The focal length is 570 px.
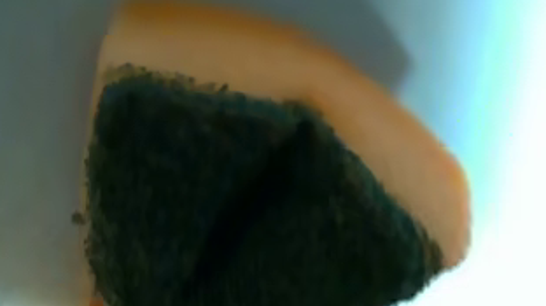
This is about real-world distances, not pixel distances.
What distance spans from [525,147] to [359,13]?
0.045 meters

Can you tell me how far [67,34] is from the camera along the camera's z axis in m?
0.082

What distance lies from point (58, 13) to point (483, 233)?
92 millimetres

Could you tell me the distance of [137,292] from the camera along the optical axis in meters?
0.084

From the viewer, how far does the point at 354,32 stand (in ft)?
0.329

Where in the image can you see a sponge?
[247,214]

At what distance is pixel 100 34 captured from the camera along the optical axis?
0.278 feet

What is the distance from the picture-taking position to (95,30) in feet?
0.276

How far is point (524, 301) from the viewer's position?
134 millimetres

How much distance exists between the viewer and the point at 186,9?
0.292 feet

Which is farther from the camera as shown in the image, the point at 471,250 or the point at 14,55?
the point at 471,250

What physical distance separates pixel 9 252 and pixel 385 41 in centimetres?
7.4

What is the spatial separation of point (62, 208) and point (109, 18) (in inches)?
1.30

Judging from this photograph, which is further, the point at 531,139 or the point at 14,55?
the point at 531,139

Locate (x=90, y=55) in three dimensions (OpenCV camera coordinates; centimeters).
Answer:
(-2.9, -1.5, 8.5)

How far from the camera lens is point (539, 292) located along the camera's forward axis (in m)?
0.134

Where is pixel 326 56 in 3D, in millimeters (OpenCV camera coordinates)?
(9, -17, 100)

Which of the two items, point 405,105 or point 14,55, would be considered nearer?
point 14,55
